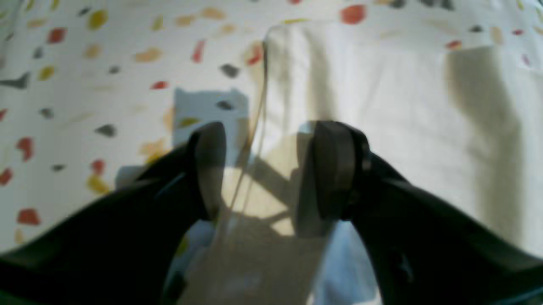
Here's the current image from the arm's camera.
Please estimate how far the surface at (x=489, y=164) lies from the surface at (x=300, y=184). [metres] Looks like 0.094 m.
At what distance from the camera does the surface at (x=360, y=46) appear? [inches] 4.6 in, roughly.
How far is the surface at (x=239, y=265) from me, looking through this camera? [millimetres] 98 mm, roughly.
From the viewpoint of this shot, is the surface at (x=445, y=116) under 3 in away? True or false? False.
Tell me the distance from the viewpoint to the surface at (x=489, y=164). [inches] Somewhere near 4.4 in.
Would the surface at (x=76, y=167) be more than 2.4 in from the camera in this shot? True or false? True.
